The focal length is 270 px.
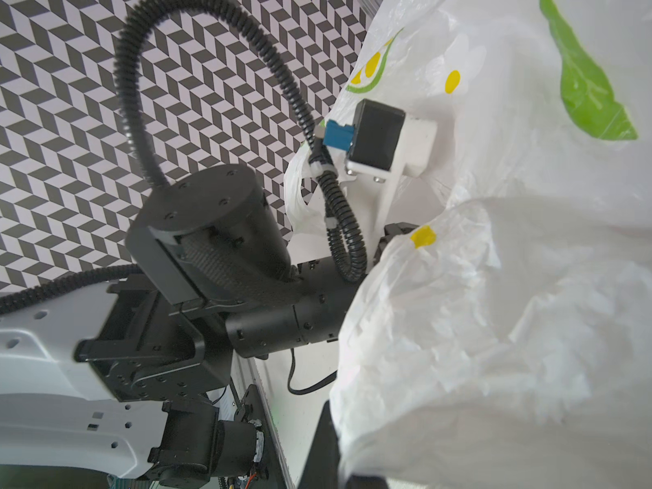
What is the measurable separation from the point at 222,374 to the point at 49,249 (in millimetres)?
520

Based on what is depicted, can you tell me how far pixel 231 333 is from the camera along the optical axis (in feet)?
0.53

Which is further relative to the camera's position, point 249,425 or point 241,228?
point 249,425

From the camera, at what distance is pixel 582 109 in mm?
115

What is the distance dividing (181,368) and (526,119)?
211 mm

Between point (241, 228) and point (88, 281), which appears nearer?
point (241, 228)

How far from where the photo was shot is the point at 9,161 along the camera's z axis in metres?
0.42

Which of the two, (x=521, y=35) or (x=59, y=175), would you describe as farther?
(x=59, y=175)

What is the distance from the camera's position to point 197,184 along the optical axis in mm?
136

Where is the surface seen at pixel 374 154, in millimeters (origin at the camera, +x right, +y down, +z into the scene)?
(28, -48, 156)

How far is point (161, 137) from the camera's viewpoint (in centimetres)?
48.8

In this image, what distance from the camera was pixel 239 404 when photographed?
16.24 inches

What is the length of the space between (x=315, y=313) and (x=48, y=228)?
22.10 inches

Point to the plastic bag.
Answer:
(531,317)

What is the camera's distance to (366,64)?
23.7 cm

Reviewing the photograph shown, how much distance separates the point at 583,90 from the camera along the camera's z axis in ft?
0.38

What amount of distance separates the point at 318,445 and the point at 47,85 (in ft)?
1.97

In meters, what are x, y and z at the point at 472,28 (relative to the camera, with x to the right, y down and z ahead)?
(0.084, -0.117, 0.159)
